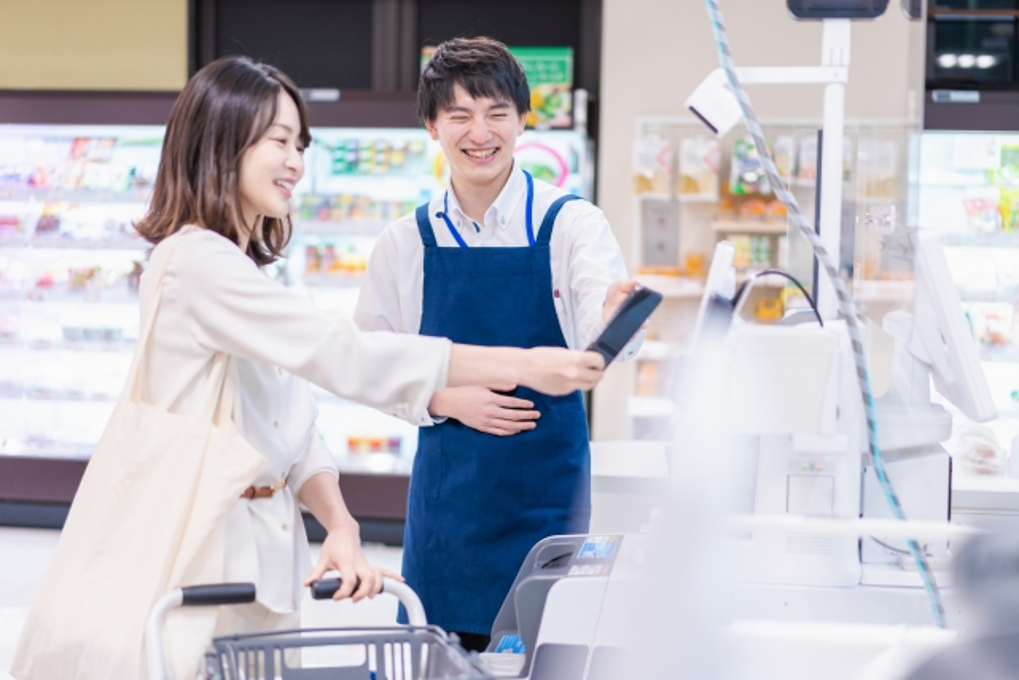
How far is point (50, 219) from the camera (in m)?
5.266
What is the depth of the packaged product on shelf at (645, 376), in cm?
523.8
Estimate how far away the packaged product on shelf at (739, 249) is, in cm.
510.5
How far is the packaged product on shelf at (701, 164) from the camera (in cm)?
503.5
